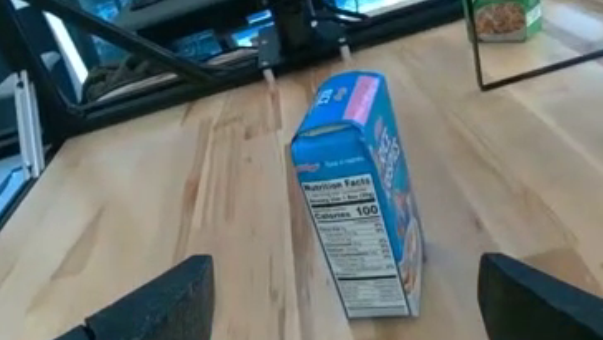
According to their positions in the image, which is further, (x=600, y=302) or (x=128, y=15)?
(x=128, y=15)

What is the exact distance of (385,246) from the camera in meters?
0.279

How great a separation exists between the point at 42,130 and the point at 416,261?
62.5 cm

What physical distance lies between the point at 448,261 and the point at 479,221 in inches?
1.67

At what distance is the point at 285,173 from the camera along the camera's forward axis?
0.501 m

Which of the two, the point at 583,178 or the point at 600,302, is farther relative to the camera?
the point at 583,178

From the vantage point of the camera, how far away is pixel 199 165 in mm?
570

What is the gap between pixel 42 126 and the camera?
2.479 feet

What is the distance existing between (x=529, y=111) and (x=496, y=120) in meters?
0.029

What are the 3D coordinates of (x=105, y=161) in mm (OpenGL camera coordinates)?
(-241, 10, -659)

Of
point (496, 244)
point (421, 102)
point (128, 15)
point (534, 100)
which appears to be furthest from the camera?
point (128, 15)

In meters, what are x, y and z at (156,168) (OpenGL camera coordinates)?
(-0.160, 0.002, -0.593)

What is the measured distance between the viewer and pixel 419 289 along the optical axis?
324 millimetres

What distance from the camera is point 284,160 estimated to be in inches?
20.69

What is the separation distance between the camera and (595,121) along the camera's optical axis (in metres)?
0.426

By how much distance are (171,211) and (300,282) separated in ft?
0.620

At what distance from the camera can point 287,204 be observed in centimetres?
45.1

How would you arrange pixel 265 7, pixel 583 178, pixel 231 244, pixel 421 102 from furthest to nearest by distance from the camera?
pixel 265 7
pixel 421 102
pixel 231 244
pixel 583 178

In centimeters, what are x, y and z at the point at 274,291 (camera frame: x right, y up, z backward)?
(-1.8, -8.2, -36.1)

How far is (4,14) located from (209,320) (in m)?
0.729

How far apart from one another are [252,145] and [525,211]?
0.983 feet

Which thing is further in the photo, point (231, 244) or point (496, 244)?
point (231, 244)

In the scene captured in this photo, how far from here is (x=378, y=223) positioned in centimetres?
27.2
